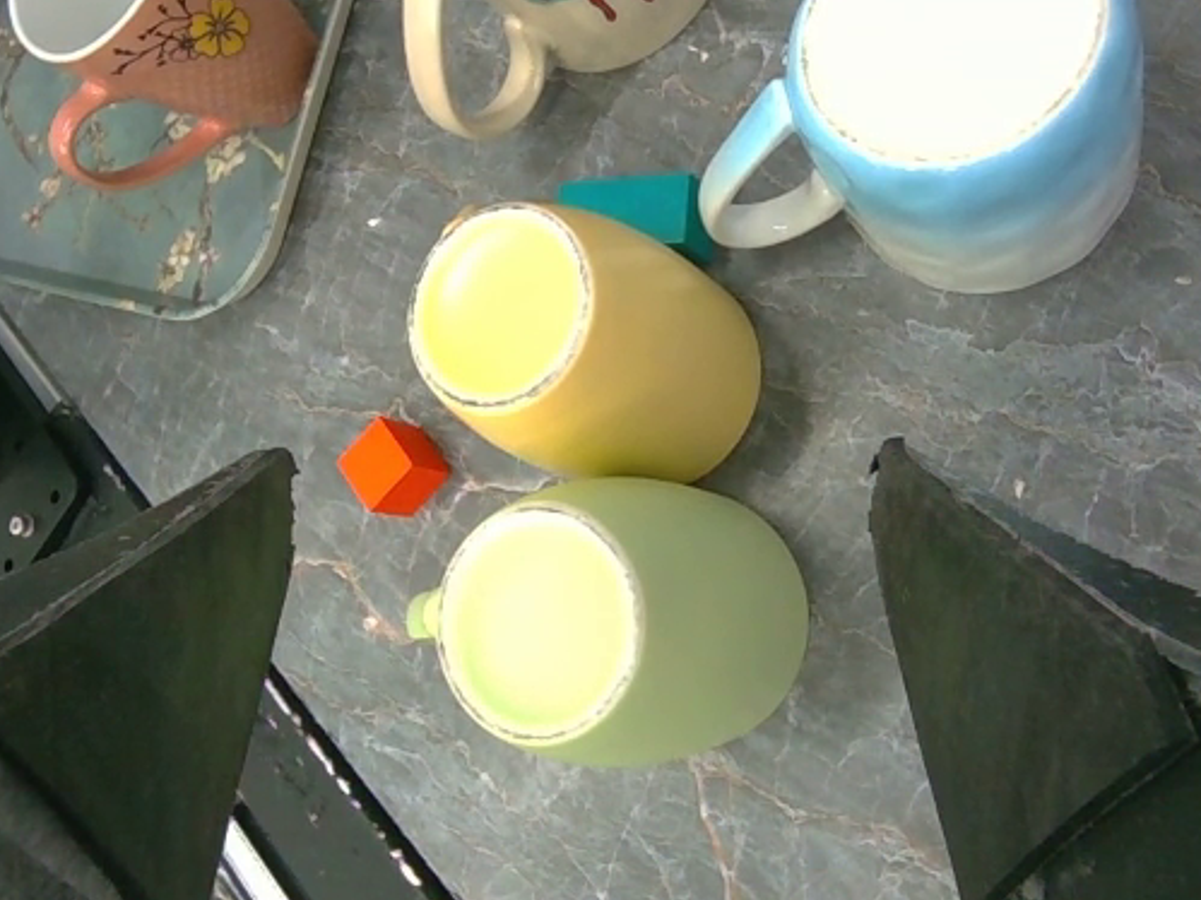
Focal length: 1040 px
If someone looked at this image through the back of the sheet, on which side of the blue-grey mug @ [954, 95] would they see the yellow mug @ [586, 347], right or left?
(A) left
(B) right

(B) right

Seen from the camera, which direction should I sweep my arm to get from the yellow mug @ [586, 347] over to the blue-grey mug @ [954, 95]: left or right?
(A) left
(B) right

(B) right

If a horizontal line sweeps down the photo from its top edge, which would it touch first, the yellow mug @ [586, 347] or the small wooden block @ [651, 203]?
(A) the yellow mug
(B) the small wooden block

(B) the small wooden block

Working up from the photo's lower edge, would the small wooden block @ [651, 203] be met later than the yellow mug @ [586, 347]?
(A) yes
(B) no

(A) yes

